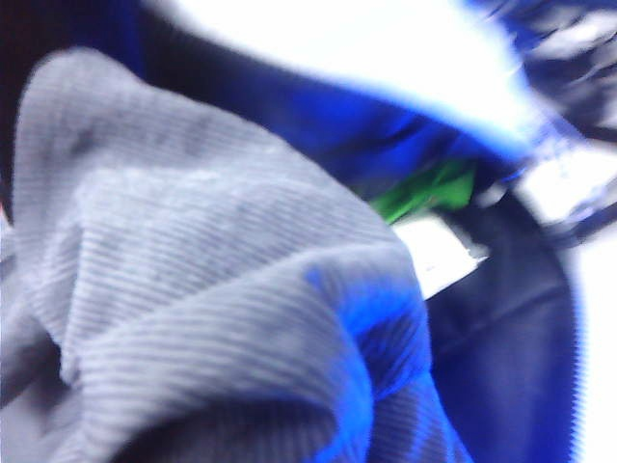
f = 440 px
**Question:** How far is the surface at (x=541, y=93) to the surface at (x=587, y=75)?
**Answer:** 4.5 cm.

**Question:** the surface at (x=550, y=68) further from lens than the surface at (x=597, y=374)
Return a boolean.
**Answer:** True

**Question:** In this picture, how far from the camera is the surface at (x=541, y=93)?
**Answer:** 43.1 cm.

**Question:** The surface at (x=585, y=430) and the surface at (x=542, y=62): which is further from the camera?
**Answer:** The surface at (x=542, y=62).

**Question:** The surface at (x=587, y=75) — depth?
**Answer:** 42.4 cm.

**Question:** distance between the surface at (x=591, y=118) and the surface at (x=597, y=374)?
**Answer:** 22.4 cm.

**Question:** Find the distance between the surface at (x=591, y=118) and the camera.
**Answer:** 39.6 cm.

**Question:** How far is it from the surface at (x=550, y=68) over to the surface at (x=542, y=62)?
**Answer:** 1.3 cm.

